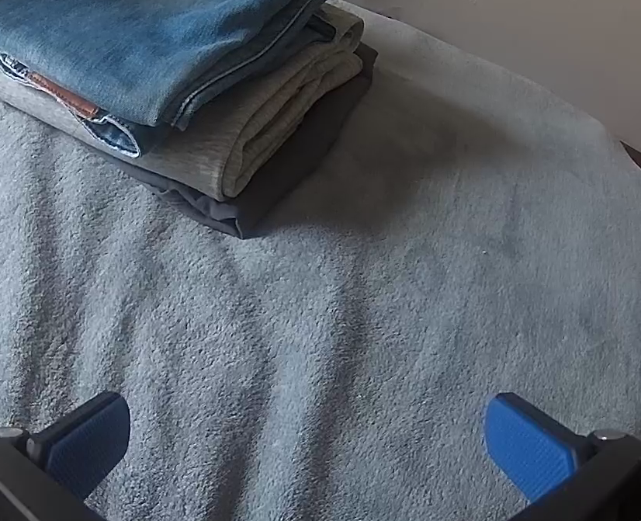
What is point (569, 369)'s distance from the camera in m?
0.338

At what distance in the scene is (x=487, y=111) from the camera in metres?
0.529

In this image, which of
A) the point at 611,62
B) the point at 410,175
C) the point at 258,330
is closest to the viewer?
the point at 258,330

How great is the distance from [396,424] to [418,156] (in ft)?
0.747

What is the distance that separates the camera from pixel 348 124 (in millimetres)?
451

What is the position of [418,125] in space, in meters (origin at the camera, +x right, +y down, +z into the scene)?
(0.083, -0.114, 0.474)

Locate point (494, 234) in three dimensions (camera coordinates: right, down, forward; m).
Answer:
(0.126, -0.019, 0.404)

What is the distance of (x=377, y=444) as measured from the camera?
28.7 centimetres

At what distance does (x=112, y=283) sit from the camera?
314mm

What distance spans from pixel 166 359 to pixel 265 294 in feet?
0.229

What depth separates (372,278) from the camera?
35.3 centimetres

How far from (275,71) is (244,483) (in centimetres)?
25.8

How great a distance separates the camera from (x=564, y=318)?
0.365m

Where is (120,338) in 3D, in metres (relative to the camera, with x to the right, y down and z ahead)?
(-0.107, 0.042, 0.294)

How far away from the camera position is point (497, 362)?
0.329 metres

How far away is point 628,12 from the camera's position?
1221 millimetres

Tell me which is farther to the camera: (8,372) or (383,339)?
(383,339)

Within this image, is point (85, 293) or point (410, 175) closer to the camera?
point (85, 293)

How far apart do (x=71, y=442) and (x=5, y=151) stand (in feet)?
1.068

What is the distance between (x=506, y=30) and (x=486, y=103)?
1011 millimetres

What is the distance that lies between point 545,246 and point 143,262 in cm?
28.3

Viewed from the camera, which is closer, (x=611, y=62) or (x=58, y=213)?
(x=58, y=213)

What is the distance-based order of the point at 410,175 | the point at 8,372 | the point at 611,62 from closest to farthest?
the point at 8,372
the point at 410,175
the point at 611,62
